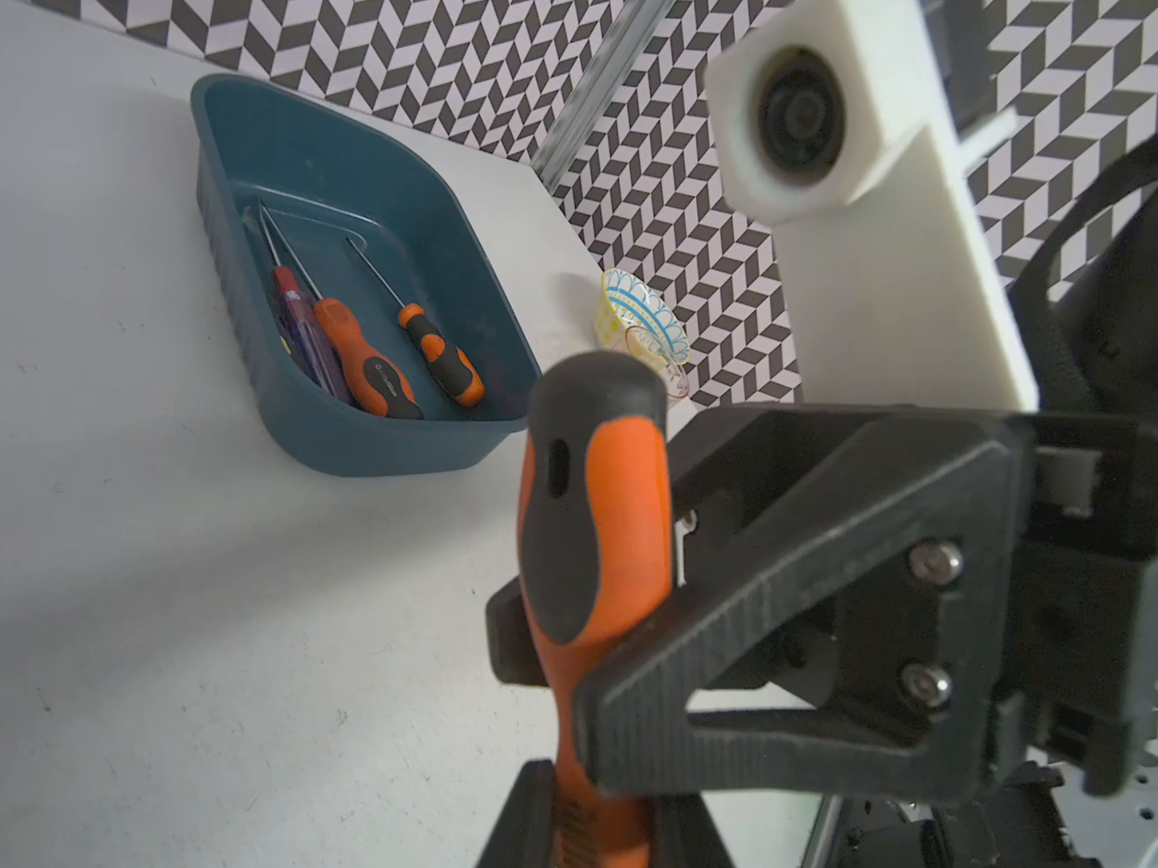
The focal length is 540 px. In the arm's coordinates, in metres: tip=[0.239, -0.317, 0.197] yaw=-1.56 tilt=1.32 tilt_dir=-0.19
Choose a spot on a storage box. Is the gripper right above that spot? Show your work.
Storage box: pixel (396, 452)
Spot straight below the gripper: (566, 759)
Gap right in the image ≈ -0.010 m
Gap up in the image ≈ 0.179 m
Image right, in the arm's axes = (cos(yaw), sin(yaw)) = (cos(-1.56), sin(-1.56)) = (0.011, -1.000)
Image up, in the arm's axes = (-sin(yaw), cos(yaw)) = (1.000, 0.011)
Move = gap right × image right + gap up × image up = -0.010 × (0.011, -1.000) + 0.179 × (1.000, 0.011) = (0.179, 0.012) m
Target = tip + move = (0.239, -0.317) + (0.179, 0.012) = (0.418, -0.305) m
Length of the move = √(0.179² + 0.012²) = 0.179 m
Lined up (within 0.02 m)? 0.179 ≥ 0.02, so no
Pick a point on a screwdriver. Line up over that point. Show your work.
Screwdriver: pixel (596, 534)
Spot straight below the gripper: (566, 759)
Gap right in the image ≈ -0.016 m, ignoring height (the point only appears right of the landing spot because of the viewpoint)
Gap up in the image ≈ 0.022 m
Image right, in the arm's axes = (cos(yaw), sin(yaw)) = (cos(-1.56), sin(-1.56)) = (0.011, -1.000)
Image up, in the arm's axes = (-sin(yaw), cos(yaw)) = (1.000, 0.011)
Move = gap right × image right + gap up × image up = -0.016 × (0.011, -1.000) + 0.022 × (1.000, 0.011) = (0.022, 0.016) m
Target = tip + move = (0.239, -0.317) + (0.022, 0.016) = (0.261, -0.301) m
Length of the move = √(0.022² + 0.016²) = 0.027 m
Lined up already (within 0.02 m)? 0.027 ≥ 0.02, so no
